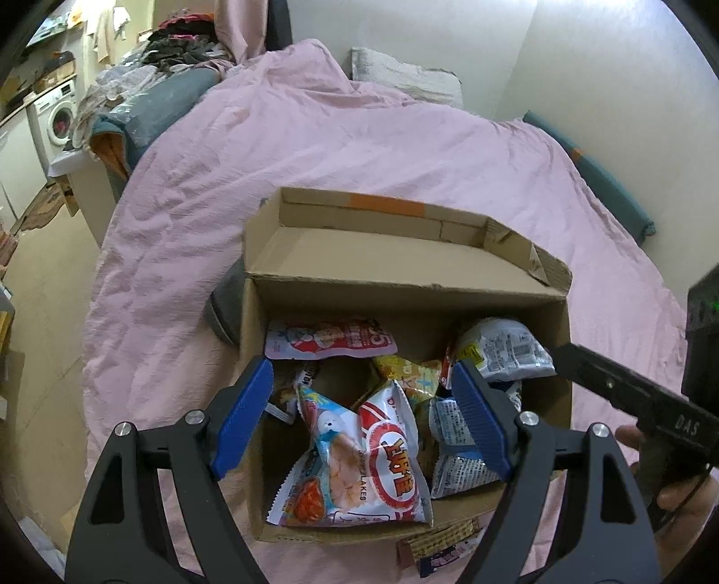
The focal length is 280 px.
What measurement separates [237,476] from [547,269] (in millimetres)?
377

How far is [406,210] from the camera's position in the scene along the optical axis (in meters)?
0.34

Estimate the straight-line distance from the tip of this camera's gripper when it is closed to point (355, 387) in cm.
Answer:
12.5

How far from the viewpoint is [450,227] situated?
359 mm

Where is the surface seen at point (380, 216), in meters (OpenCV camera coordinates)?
(0.024, -0.091, 0.339)

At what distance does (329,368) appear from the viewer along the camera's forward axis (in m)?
0.25

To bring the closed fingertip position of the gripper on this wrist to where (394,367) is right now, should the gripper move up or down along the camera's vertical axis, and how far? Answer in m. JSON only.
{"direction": "down", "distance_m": 0.027}

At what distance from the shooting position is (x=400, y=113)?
0.76 metres

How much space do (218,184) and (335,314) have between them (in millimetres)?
288

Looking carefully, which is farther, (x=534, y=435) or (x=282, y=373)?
(x=282, y=373)

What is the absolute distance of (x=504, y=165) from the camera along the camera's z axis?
71.8cm

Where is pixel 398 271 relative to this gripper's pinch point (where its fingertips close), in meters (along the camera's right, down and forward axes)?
(0.028, -0.048, 0.073)

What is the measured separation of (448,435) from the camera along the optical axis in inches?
7.64

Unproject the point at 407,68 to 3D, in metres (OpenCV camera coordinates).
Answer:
(0.244, -1.145, 1.091)

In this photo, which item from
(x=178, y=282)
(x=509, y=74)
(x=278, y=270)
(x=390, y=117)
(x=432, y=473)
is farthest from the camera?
(x=509, y=74)

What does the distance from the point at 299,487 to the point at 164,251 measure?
316 millimetres

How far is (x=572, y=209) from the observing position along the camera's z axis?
2.200 feet

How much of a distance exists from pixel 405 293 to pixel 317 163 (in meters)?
0.40

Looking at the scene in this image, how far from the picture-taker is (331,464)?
14.4cm

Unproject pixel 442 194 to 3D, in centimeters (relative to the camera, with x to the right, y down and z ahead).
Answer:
(16.4, -19.1, 51.8)

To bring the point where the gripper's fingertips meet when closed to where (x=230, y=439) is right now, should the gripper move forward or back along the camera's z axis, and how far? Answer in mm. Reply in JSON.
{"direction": "back", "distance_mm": 60}

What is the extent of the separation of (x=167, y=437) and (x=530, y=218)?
2.288ft

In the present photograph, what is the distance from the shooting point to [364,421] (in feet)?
0.54

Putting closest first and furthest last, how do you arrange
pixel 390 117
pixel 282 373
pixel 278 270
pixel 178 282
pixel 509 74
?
pixel 278 270 → pixel 282 373 → pixel 178 282 → pixel 390 117 → pixel 509 74

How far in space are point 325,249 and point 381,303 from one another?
0.07m

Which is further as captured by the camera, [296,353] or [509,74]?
[509,74]

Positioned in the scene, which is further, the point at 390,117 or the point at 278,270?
the point at 390,117
